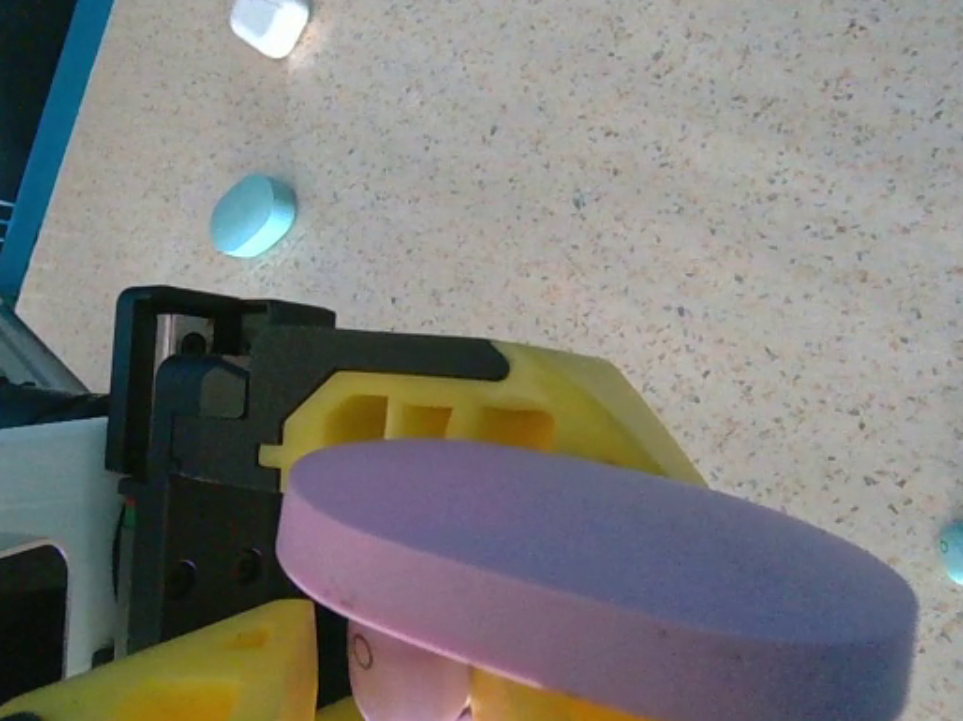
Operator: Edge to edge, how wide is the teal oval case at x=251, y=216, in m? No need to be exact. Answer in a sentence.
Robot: The true width of the teal oval case at x=251, y=216 is 0.06 m.
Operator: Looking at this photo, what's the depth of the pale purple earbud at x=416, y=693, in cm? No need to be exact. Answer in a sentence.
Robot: From where the picture was taken, the pale purple earbud at x=416, y=693 is about 9 cm away.
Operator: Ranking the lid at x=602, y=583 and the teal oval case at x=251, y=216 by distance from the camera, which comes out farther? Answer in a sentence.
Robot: When the lid at x=602, y=583 and the teal oval case at x=251, y=216 are compared by camera distance, the farther is the teal oval case.
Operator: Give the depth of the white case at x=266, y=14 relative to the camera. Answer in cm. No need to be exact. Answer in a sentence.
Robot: The camera is separated from the white case at x=266, y=14 by 45 cm.
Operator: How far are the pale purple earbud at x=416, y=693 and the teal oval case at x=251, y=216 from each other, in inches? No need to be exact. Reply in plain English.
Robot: Straight-line distance, the pale purple earbud at x=416, y=693 to the teal oval case at x=251, y=216: 15 in.
